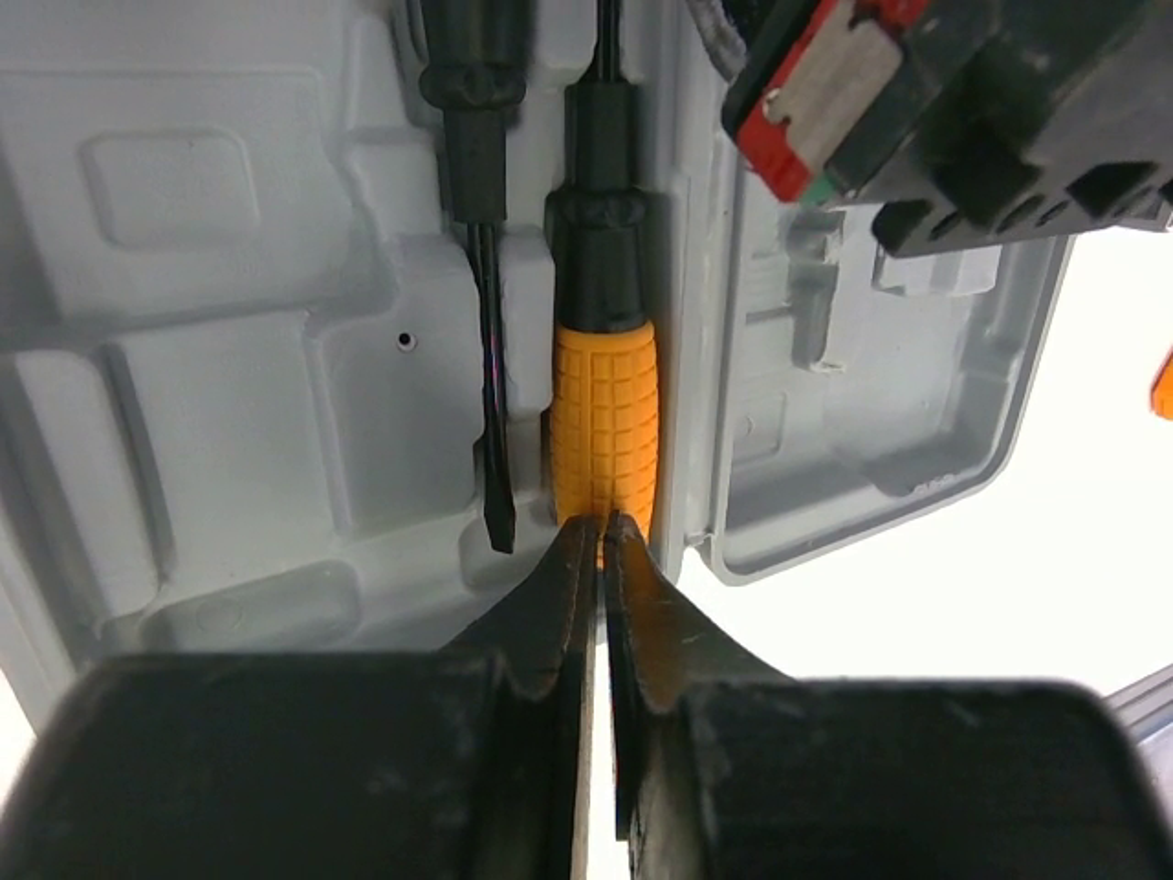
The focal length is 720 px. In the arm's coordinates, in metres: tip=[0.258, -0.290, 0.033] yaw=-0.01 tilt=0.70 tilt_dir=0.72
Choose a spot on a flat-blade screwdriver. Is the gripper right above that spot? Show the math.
Flat-blade screwdriver: at (490, 422)
Going straight down, the gripper lands at: (572, 504)
Error right in the image ≈ -0.017 m
Error up in the image ≈ 0.022 m
Image right, in the arm's axes = (cos(yaw), sin(yaw)) = (cos(-0.01), sin(-0.01)) = (1.000, -0.010)
Image up, in the arm's axes = (-sin(yaw), cos(yaw)) = (0.010, 1.000)
Move = error right × image right + error up × image up = -0.017 × (1.000, -0.010) + 0.022 × (0.010, 1.000) = (-0.017, 0.022) m
New position = tip + move = (0.258, -0.290) + (-0.017, 0.022) = (0.241, -0.268) m
Distance to move = √((-0.017)² + 0.022²) = 0.028 m
Lined up (within 0.02 m)? 0.028 ≥ 0.02, so no
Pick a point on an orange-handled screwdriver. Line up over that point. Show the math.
Orange-handled screwdriver: at (602, 413)
Going straight down, the gripper lands at: (572, 504)
Error right in the image ≈ 0.005 m
Error up in the image ≈ 0.022 m
Image right, in the arm's axes = (cos(yaw), sin(yaw)) = (cos(-0.01), sin(-0.01)) = (1.000, -0.010)
Image up, in the arm's axes = (-sin(yaw), cos(yaw)) = (0.010, 1.000)
Move = error right × image right + error up × image up = 0.005 × (1.000, -0.010) + 0.022 × (0.010, 1.000) = (0.005, 0.022) m
New position = tip + move = (0.258, -0.290) + (0.005, 0.022) = (0.263, -0.268) m
Distance to move = √(0.005² + 0.022²) = 0.023 m
Lined up before the move (within 0.02 m)? 0.023 ≥ 0.02, so no
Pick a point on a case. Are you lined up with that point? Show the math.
Case: at (220, 367)
Going straight down, the gripper lands at: (572, 504)
Error right in the image ≈ -0.061 m
Error up in the image ≈ 0.039 m
Image right, in the arm's axes = (cos(yaw), sin(yaw)) = (cos(-0.01), sin(-0.01)) = (1.000, -0.010)
Image up, in the arm's axes = (-sin(yaw), cos(yaw)) = (0.010, 1.000)
Move = error right × image right + error up × image up = -0.061 × (1.000, -0.010) + 0.039 × (0.010, 1.000) = (-0.061, 0.040) m
New position = tip + move = (0.258, -0.290) + (-0.061, 0.040) = (0.197, -0.250) m
Distance to move = √((-0.061)² + 0.040²) = 0.073 m
Lined up (within 0.02 m)? 0.073 ≥ 0.02, so no
